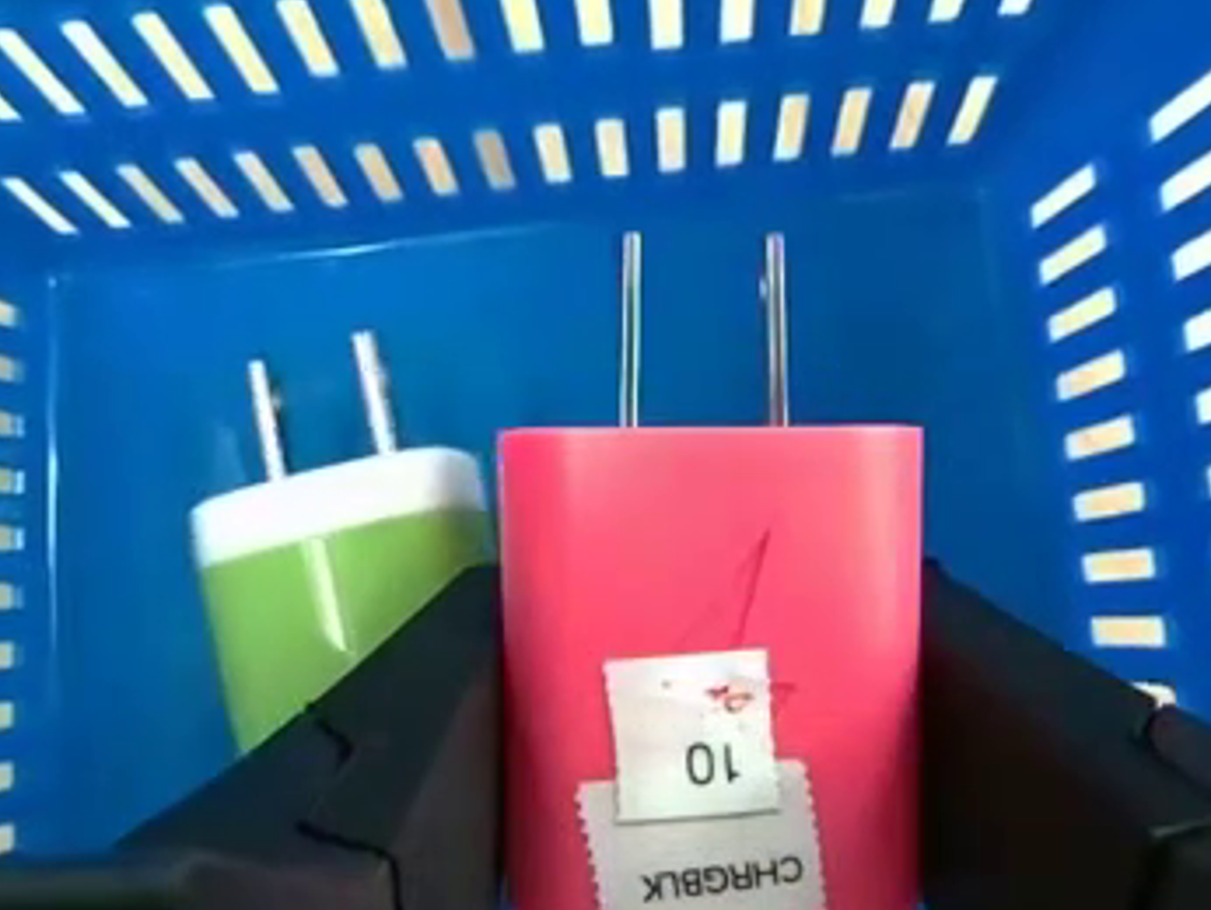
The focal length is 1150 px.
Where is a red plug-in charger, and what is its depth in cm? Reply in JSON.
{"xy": [705, 544], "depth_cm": 8.5}
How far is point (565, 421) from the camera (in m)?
0.143
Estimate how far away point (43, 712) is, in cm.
13.9
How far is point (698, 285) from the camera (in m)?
0.144
